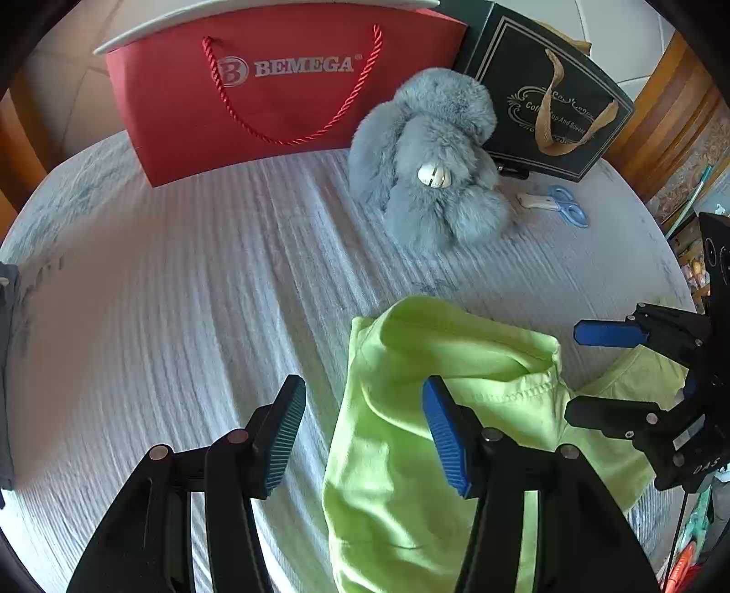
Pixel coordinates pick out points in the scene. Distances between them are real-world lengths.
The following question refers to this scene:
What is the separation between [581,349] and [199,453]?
275mm

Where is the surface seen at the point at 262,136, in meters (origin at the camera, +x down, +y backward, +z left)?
(-0.133, -0.175, 0.076)

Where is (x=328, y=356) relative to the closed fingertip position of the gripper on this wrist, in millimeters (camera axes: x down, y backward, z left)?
(-8, -31, 19)

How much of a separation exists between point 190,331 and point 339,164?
182 mm

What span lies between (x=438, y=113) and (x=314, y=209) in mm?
117

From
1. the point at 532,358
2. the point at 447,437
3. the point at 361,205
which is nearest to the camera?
the point at 447,437

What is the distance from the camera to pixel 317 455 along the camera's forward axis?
139mm

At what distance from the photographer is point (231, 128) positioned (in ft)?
0.55

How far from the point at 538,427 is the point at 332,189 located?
229 millimetres

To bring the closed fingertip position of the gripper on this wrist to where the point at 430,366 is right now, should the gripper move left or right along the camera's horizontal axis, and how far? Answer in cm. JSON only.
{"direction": "right", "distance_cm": 3.8}

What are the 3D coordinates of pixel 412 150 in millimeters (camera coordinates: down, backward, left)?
(-102, -157, -33)

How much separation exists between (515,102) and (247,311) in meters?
0.30

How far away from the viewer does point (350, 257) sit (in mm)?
188

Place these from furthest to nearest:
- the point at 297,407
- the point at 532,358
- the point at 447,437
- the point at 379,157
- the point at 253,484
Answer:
the point at 379,157 > the point at 532,358 > the point at 297,407 > the point at 447,437 > the point at 253,484

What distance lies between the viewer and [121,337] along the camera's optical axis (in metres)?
0.14

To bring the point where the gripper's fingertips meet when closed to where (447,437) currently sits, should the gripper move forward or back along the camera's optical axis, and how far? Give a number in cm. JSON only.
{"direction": "back", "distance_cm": 4.7}

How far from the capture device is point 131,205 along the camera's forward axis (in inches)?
7.14

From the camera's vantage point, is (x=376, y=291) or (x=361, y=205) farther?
(x=361, y=205)

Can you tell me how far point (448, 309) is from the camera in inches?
6.28

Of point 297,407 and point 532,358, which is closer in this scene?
point 297,407

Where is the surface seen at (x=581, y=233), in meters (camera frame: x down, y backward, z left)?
(-0.093, -0.257, -0.269)

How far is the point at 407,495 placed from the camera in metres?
0.12

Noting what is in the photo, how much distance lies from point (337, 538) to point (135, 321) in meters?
0.18

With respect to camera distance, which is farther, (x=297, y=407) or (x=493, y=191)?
(x=493, y=191)

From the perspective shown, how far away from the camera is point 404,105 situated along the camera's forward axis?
6.32 inches

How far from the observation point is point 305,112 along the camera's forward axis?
17.6cm

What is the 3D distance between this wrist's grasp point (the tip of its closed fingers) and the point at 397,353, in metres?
0.03
